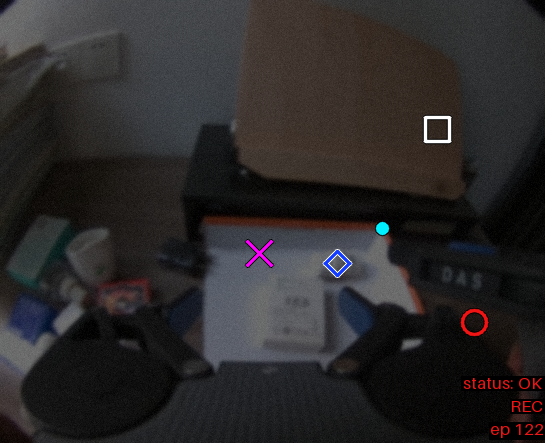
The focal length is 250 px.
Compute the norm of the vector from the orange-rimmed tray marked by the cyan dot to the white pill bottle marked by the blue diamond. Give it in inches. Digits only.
3.4

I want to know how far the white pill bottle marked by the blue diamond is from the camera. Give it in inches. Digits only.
11.0

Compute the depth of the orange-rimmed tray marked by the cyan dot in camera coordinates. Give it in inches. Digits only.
12.2

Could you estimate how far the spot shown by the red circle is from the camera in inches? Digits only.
10.9

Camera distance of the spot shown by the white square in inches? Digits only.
12.5

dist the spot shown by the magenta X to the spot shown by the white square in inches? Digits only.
13.4

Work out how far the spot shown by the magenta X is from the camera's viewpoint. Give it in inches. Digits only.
12.1

